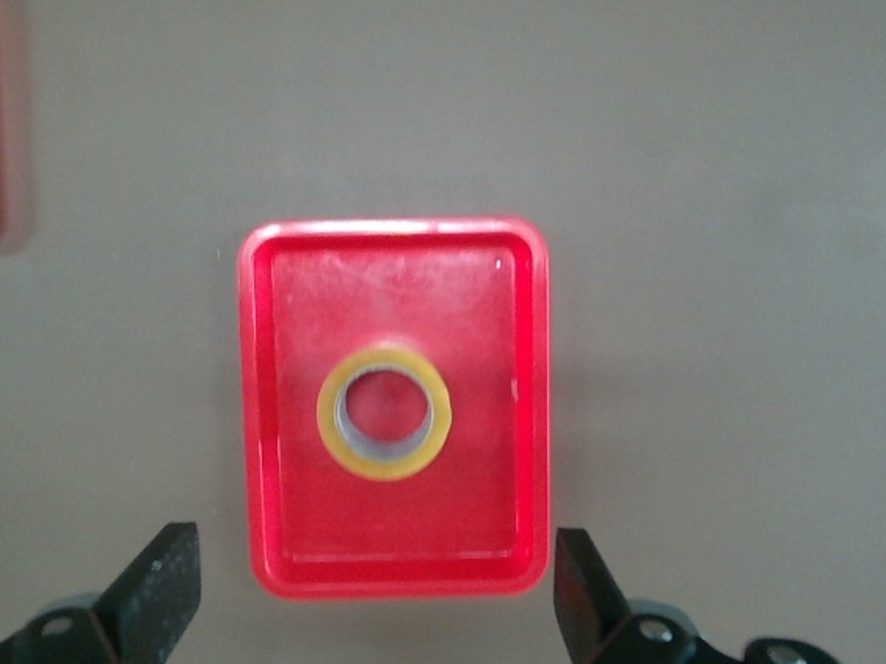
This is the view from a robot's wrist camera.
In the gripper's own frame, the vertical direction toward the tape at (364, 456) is down.
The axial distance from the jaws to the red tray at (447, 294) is 0.392 m.
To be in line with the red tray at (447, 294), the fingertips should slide 0.037 m right.
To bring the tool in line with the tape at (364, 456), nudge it left.
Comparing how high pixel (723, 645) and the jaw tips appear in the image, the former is lower.
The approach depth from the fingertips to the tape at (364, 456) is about 0.344 m.
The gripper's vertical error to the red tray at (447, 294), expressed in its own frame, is 0.039 m up.
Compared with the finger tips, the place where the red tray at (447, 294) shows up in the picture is higher.
